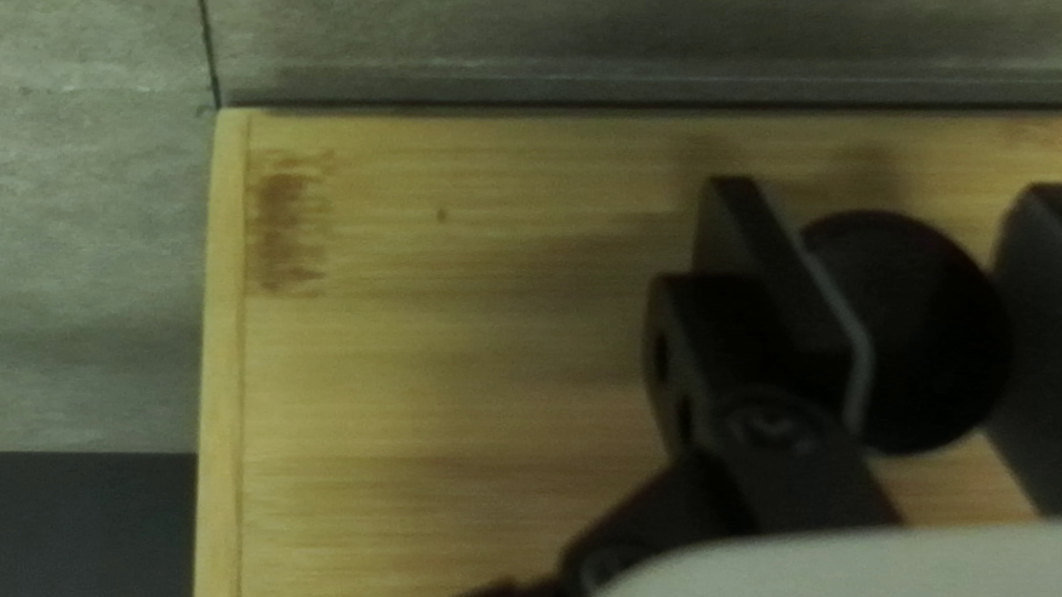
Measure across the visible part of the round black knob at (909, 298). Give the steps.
Physical span ≈ 2.9 cm
Opposite edges: (884, 211), (952, 441)
Span in the image = √((952 - 884)² + (441 - 211)²) = 240 px
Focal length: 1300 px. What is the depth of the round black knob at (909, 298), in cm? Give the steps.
Distance = focal length × physical span / span in the image = 1300 × 2.9 / 240 = 15.7 cm
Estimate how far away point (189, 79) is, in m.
0.20
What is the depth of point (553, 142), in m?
0.18
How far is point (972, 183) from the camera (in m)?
0.18
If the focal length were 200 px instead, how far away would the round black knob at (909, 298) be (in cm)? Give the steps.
Distance = focal length × physical span / span in the image = 200 × 2.9 / 240 = 2.4 cm
